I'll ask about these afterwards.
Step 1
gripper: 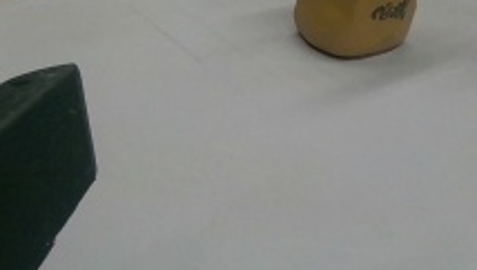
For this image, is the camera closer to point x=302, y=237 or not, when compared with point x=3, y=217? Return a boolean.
False
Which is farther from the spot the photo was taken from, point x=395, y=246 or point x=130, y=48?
point x=130, y=48
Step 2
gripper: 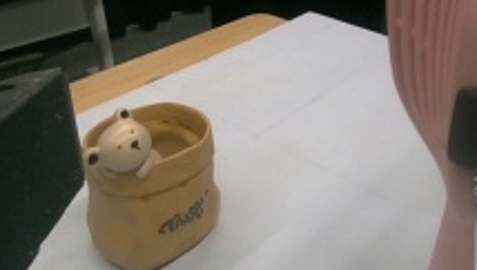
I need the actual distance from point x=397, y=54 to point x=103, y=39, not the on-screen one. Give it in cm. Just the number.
181.3
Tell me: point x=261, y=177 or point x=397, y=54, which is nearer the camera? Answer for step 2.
point x=397, y=54
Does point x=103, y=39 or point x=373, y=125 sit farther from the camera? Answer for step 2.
point x=103, y=39
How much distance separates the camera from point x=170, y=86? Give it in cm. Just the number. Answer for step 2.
51.6
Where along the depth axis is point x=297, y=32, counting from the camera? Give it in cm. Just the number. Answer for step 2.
62.7
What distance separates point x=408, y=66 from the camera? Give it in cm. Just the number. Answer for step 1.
31.2
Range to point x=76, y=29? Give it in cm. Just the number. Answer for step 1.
33.8
